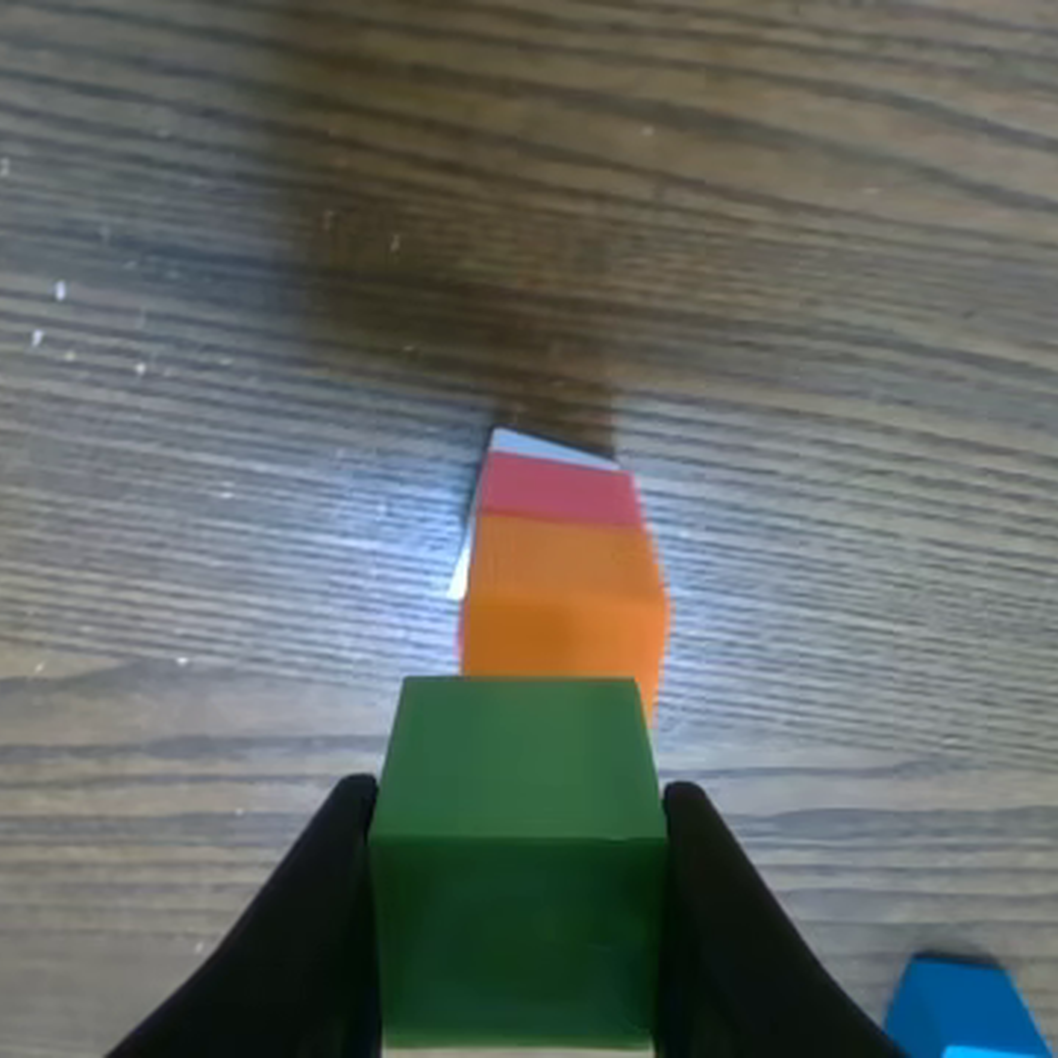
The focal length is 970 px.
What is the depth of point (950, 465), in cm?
19.1
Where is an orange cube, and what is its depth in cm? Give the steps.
Location: (565, 598)
Edge pixels: (468, 590), (668, 627)
Span in the image = √((668 − 468)² + (627 − 590)²) = 203 px
Actual span ≈ 2.7 cm
Distance = focal length × actual span ÷ span in the image = 970 × 2.7 ÷ 203 = 12.9 cm
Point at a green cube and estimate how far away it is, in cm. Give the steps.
Location: (521, 824)
Edge pixels: (371, 864), (662, 864)
Span in the image = 662 − 371 = 291 px
Actual span ≈ 2.5 cm
Distance = focal length × actual span ÷ span in the image = 970 × 2.5 ÷ 291 = 8.3 cm
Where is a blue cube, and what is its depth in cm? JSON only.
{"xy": [959, 1009], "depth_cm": 22.5}
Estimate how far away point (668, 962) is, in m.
0.08
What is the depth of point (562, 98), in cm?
16.8
